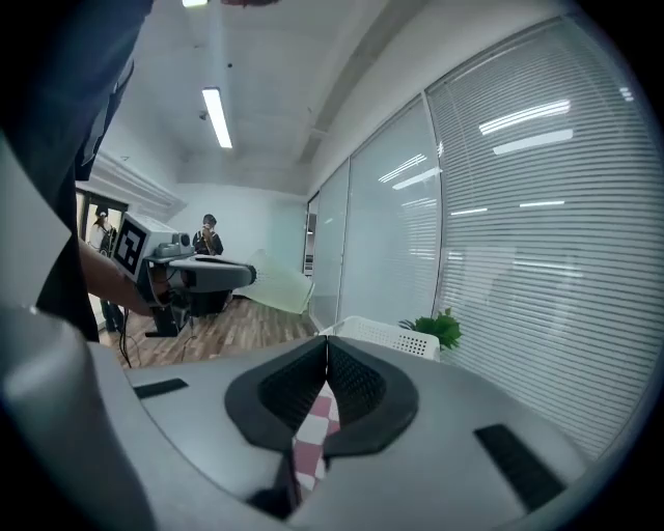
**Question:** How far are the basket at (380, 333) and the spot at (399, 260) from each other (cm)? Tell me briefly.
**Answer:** As the crow flies, the basket at (380, 333) to the spot at (399, 260) is 56.1 cm.

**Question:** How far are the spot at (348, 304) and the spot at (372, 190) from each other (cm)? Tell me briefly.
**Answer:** As the crow flies, the spot at (348, 304) to the spot at (372, 190) is 113.2 cm.

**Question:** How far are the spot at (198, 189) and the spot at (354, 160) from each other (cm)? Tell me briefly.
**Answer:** As the crow flies, the spot at (198, 189) to the spot at (354, 160) is 329.4 cm.

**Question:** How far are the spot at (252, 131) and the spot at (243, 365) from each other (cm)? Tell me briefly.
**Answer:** As the crow flies, the spot at (252, 131) to the spot at (243, 365) is 356.8 cm.

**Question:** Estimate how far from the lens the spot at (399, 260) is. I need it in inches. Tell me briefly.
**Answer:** The estimated depth of the spot at (399, 260) from the camera is 38.7 in.

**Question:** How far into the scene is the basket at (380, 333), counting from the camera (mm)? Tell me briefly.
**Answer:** The camera sees the basket at (380, 333) at a depth of 579 mm.

